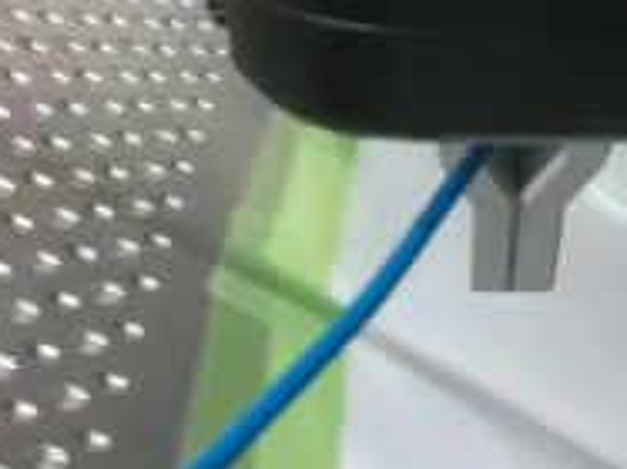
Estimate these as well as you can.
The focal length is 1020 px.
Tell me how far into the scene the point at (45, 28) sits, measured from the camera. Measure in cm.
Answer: Somewhere near 37.6 cm.
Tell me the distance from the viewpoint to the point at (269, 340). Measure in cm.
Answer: Maybe 33.7 cm.
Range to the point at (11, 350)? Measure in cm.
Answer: The depth is 28.3 cm.
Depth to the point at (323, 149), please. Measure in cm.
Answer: I'd estimate 42.7 cm.
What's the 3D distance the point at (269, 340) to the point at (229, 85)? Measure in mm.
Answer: It's about 126 mm.
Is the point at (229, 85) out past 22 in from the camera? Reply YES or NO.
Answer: NO.
